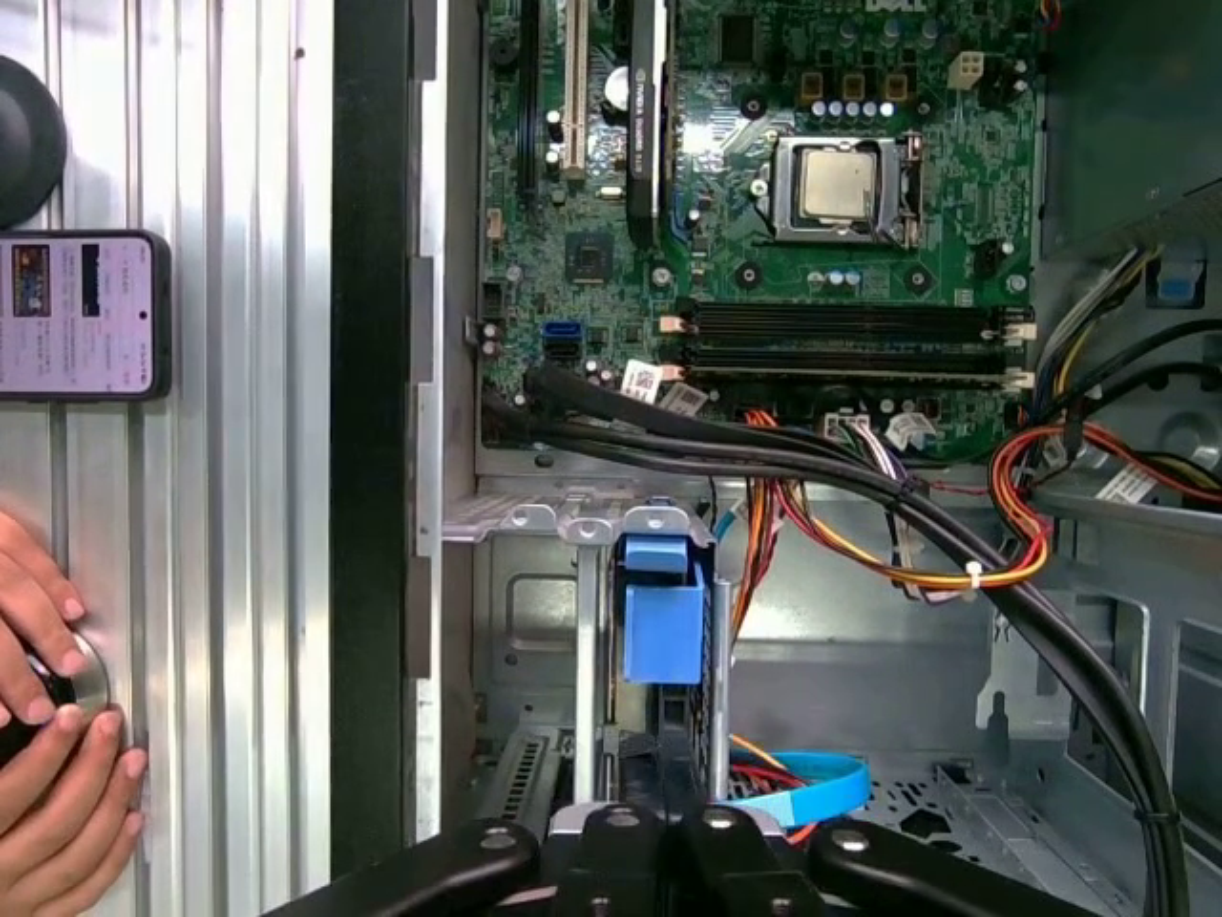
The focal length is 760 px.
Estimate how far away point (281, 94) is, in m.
0.36
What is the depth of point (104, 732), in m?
0.36
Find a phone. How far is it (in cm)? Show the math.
Position in the image: (83, 295)
Edges: (85, 232), (85, 400)
Apparent span = 400 - 232 = 168 px
Real span ≈ 7.9 cm
Depth = focal length * real span / apparent span = 760 * 7.9 / 168 = 35.7 cm
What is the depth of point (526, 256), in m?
0.34
